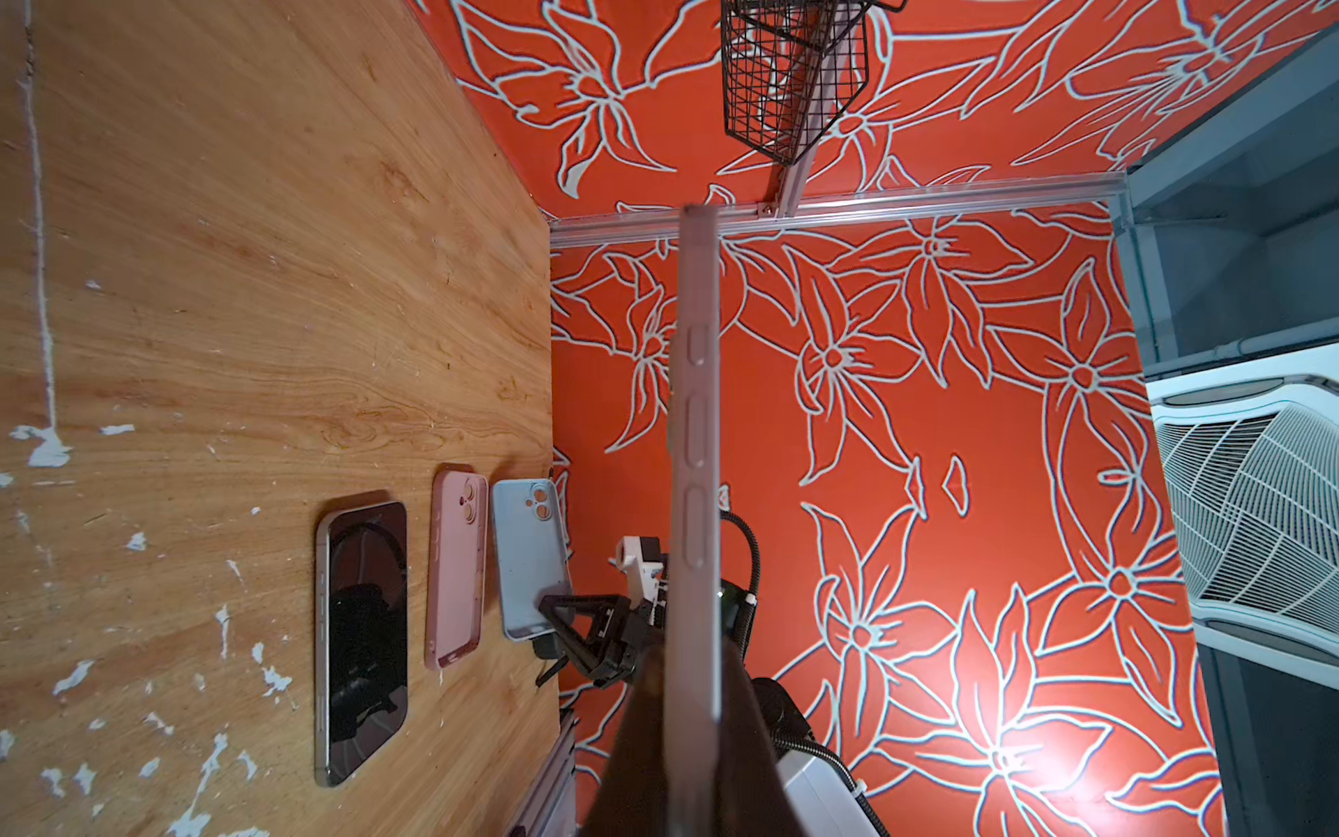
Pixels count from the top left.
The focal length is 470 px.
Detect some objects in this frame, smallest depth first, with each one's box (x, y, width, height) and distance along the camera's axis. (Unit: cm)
pink phone case: [425, 470, 64, 200]; 42.7 cm
light blue phone case: [491, 479, 81, 162]; 50.0 cm

